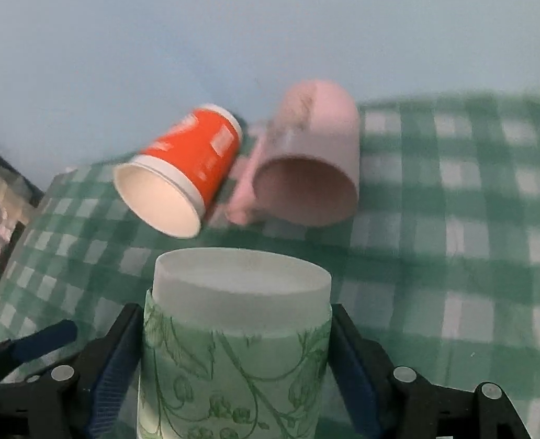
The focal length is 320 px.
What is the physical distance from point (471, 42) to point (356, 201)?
0.194 m

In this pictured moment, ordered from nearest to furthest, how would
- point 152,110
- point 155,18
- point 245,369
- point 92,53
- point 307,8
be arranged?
1. point 245,369
2. point 307,8
3. point 155,18
4. point 92,53
5. point 152,110

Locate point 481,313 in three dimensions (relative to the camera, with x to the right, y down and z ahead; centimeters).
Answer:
(13.5, 5.6, 16.6)

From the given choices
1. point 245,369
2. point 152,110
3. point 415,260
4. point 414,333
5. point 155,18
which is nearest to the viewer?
point 245,369

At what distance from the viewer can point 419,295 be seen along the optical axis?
18.9cm

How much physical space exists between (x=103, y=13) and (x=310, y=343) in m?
0.341

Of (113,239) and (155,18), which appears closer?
(155,18)

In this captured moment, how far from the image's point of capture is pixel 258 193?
9.28 inches

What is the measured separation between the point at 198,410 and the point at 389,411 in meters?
0.052

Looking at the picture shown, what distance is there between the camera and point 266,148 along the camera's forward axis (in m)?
0.215

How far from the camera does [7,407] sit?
0.052 metres

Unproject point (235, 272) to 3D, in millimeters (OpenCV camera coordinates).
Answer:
(-10, 16, 97)

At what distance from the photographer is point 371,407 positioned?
7.0cm

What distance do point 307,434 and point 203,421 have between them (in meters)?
0.037

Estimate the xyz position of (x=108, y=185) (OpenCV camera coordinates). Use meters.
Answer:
(-0.214, -0.047, 0.390)

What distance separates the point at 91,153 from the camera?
0.442 m

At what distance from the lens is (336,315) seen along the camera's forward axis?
11.0cm

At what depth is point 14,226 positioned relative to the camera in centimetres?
52.3

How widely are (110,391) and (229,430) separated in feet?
0.118

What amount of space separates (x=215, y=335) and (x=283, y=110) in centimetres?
19.4

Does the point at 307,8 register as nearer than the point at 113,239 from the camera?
Yes

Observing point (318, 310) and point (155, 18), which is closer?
point (318, 310)

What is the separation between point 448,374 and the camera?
15.3cm
